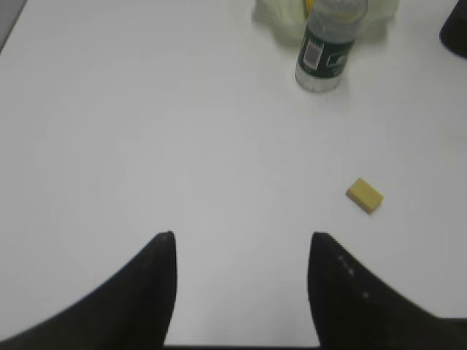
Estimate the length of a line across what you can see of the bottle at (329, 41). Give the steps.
Actual span: about 5.4 cm
Edge pixels: (305, 32), (350, 49)
Span in pixels = sqrt((350 - 305)^2 + (49 - 32)^2) = 48 px
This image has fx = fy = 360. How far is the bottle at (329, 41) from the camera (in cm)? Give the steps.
Depth = focal length * actual span / span in pixels = 360 * 5.4 / 48 = 40.5 cm
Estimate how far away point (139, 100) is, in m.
0.435
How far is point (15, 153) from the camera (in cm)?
38.7
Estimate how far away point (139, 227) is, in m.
0.348
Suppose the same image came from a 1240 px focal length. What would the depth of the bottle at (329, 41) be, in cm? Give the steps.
Depth = focal length * actual span / span in pixels = 1240 * 5.4 / 48 = 139.5 cm
